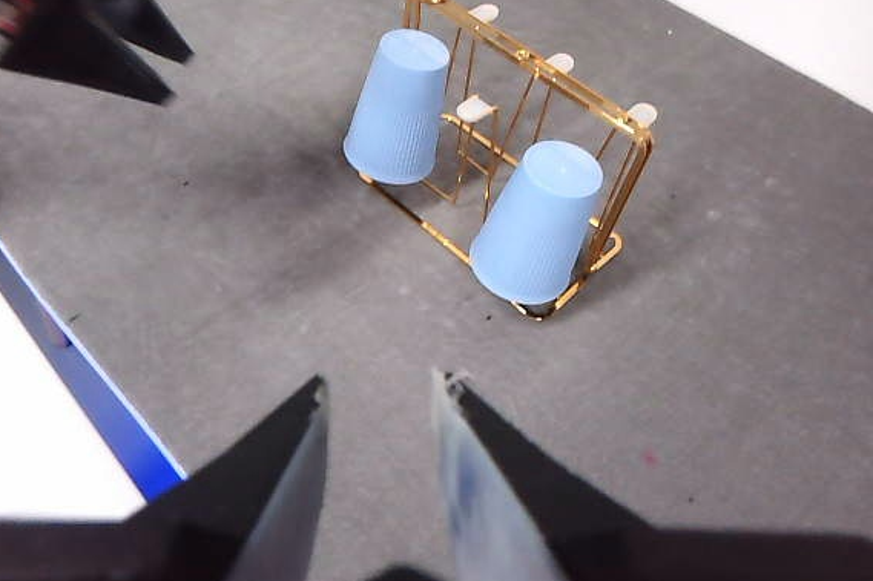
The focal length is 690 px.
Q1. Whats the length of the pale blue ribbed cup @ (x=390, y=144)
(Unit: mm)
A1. 122 mm

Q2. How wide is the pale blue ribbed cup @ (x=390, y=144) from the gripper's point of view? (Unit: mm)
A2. 64 mm

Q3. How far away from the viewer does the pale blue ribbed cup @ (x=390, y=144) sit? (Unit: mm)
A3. 548 mm

